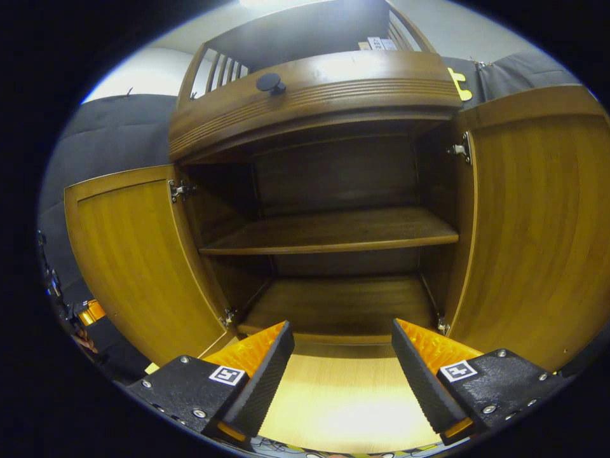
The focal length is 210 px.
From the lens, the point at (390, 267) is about 0.676 metres away.
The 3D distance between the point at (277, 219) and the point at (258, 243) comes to 0.218 metres.
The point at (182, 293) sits 0.374 metres from the camera.
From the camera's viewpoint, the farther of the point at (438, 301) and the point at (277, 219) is the point at (277, 219).
